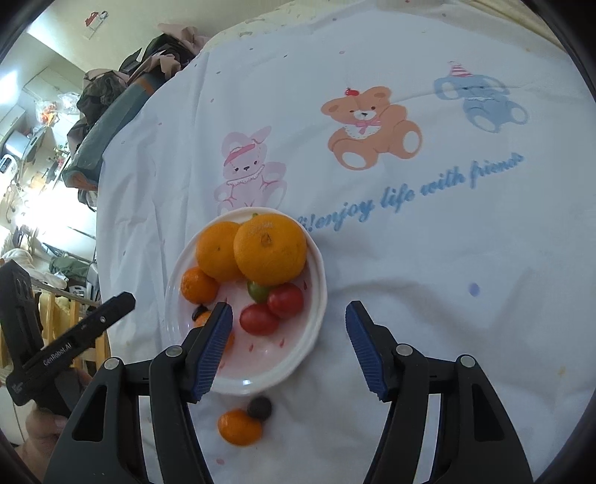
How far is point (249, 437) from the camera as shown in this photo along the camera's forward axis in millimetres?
158

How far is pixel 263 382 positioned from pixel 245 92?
444mm

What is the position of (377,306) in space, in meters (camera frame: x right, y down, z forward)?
(0.070, 0.047, 0.168)

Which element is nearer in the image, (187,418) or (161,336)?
(187,418)

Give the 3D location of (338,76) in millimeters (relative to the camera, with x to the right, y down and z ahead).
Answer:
(73, -254, 265)

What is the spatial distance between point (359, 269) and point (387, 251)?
28mm

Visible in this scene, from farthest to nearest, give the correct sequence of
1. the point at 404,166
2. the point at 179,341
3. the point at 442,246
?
the point at 179,341
the point at 404,166
the point at 442,246

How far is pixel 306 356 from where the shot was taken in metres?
0.17

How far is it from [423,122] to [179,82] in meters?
0.64

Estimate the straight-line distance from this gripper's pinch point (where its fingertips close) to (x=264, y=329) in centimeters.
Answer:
7.8

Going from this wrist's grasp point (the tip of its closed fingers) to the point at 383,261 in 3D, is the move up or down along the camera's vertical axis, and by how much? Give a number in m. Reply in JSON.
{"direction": "up", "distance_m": 0.025}

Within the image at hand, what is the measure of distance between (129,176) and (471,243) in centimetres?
55.9

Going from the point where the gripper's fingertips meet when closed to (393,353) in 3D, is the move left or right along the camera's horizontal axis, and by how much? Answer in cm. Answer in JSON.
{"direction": "right", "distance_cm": 3.8}

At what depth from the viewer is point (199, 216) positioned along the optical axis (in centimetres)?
29.9

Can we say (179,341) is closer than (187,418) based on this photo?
No

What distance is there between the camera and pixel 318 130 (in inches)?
9.80

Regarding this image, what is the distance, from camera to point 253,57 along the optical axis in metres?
0.40

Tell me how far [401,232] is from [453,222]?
0.157ft

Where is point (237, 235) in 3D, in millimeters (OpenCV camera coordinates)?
(-43, -10, 191)

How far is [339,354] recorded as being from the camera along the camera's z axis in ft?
0.55

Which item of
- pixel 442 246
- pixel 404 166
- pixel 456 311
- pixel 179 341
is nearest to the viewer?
pixel 456 311

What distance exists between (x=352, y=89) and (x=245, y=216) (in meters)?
0.22

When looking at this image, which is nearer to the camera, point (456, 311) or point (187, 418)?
point (187, 418)

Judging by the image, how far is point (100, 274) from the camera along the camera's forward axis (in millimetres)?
364

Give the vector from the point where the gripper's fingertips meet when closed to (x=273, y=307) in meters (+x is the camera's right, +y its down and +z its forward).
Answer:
(-0.014, 0.015, 0.063)

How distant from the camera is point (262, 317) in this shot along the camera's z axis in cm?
19.5

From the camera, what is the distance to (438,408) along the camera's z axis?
0.368 feet
